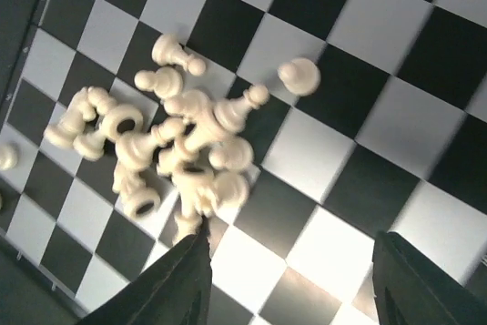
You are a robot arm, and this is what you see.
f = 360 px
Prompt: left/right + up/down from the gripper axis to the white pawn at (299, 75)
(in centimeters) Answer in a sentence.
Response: The alignment correction needed for the white pawn at (299, 75) in gripper coordinates is 0.4 centimeters to the right and 2.6 centimeters up.

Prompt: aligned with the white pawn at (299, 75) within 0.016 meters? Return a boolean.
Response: false

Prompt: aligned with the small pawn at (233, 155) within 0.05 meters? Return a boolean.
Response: true

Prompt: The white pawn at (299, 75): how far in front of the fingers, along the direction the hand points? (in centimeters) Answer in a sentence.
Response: To be level with the white pawn at (299, 75), the gripper must still advance 7.5 centimeters.

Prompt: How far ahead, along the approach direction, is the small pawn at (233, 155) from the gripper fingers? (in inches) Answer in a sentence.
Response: Looking down the gripper's axis, the fingertips are behind the small pawn at (233, 155) by 2.6 inches.

